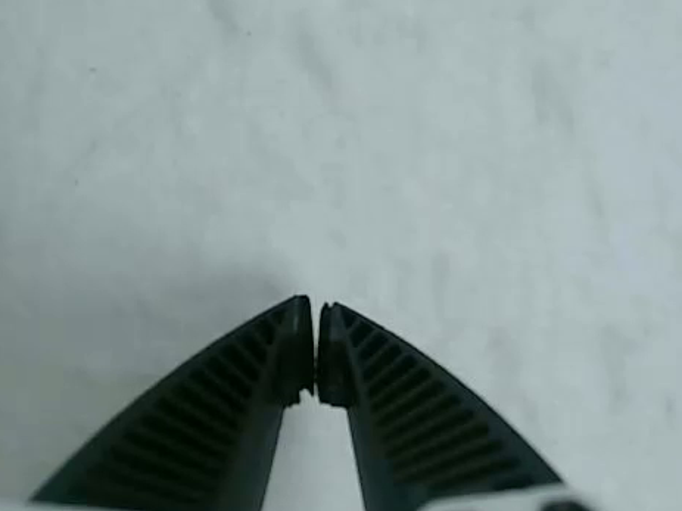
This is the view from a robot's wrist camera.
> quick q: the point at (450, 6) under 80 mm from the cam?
no
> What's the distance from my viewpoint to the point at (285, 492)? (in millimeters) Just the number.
141
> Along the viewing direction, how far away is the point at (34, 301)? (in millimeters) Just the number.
136
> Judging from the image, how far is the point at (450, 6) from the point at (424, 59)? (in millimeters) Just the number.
14
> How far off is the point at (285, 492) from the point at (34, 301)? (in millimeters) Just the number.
64
